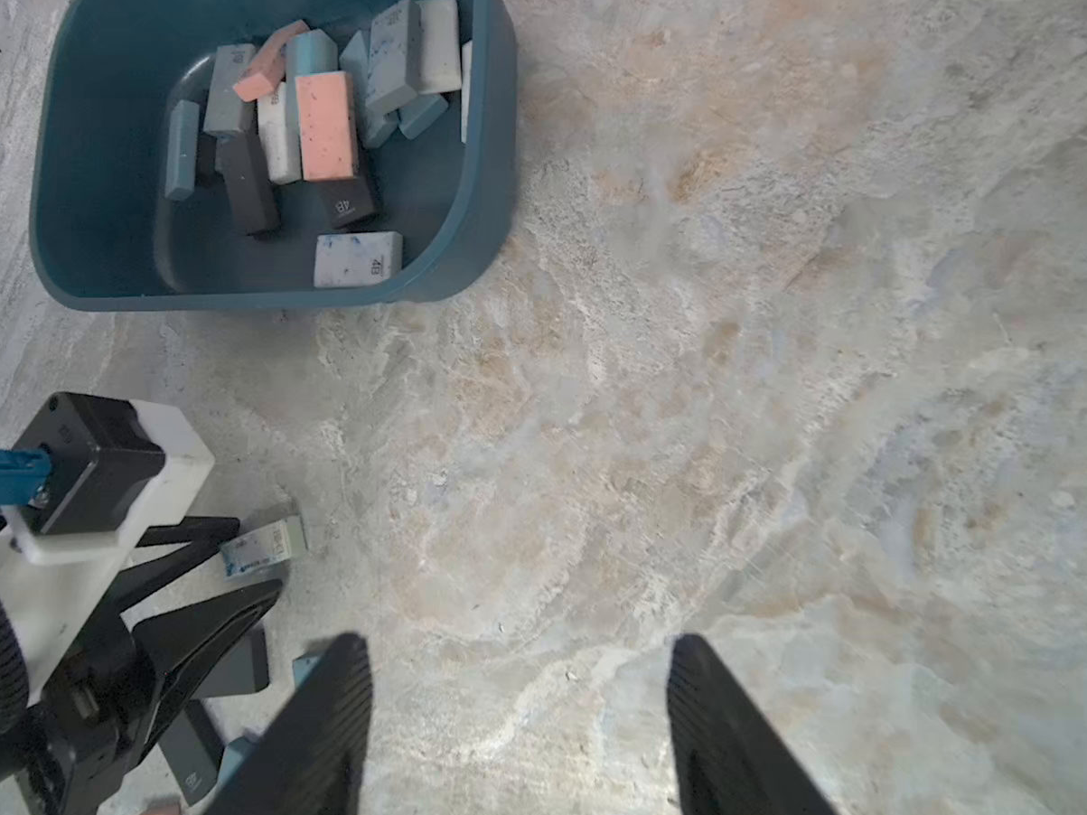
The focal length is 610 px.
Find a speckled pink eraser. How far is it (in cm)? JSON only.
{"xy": [265, 71], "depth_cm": 29.8}
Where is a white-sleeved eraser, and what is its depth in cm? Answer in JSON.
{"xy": [355, 257], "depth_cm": 29.0}
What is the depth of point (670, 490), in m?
0.239
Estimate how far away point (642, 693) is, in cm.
23.4
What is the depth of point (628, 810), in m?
0.230
